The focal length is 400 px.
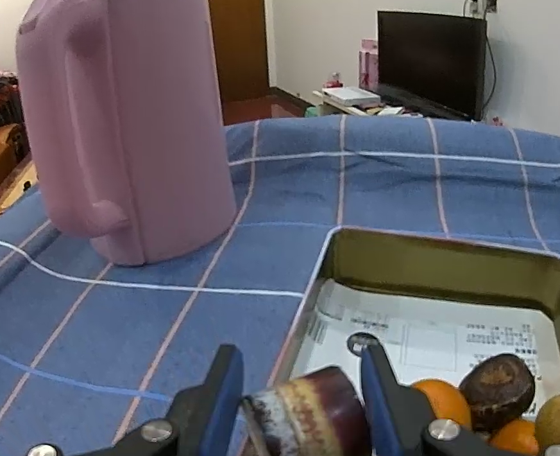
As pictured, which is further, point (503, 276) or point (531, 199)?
point (531, 199)

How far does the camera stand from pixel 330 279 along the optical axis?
9.54 inches

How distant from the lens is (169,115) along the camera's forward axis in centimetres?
26.2

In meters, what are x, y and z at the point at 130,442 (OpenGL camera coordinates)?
(-0.032, -0.044, -0.070)

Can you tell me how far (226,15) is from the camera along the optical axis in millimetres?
3791

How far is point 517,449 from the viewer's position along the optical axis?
0.114 m

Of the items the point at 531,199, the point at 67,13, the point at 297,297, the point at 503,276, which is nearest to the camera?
the point at 67,13

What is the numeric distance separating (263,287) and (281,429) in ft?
0.548

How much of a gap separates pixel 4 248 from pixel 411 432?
33.6cm

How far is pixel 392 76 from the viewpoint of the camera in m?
1.926

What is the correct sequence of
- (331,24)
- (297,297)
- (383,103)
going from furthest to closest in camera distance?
1. (331,24)
2. (383,103)
3. (297,297)

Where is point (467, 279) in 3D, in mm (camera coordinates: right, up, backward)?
(115, -30, -219)

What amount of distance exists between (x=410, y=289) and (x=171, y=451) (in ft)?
0.648

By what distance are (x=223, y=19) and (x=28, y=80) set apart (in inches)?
167.94

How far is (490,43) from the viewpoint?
139.5 centimetres

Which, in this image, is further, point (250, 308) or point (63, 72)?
point (250, 308)

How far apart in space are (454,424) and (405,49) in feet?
6.604

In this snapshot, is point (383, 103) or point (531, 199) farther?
point (383, 103)

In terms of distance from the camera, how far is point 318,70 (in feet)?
10.473

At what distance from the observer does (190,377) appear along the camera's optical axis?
191mm

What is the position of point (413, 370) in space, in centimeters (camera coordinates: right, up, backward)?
(7.0, -7.4, -18.7)

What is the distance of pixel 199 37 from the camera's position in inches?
10.27

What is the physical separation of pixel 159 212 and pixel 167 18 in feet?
0.458
